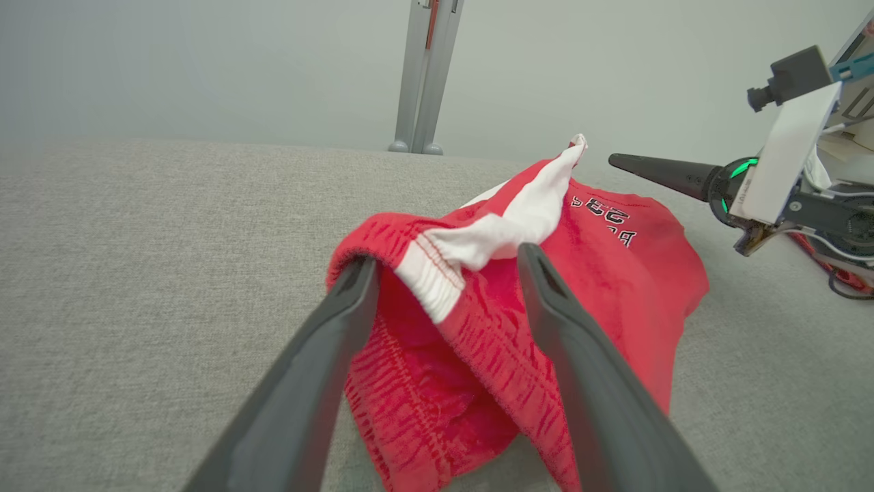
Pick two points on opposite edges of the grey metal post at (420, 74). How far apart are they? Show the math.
Physical size ≈ 7.8 cm
Opposite edges: (402, 72), (447, 78)
Apparent size = √((447 - 402)² + (78 - 72)²) = 45 px
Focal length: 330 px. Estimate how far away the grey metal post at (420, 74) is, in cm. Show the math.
Depth = focal length × physical size / apparent size = 330 × 7.8 / 45 = 57.2 cm
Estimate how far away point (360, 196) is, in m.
0.26
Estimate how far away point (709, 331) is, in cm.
22.4
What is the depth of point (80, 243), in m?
0.18
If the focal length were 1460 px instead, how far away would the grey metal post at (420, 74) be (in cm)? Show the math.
Depth = focal length × physical size / apparent size = 1460 × 7.8 / 45 = 253.1 cm
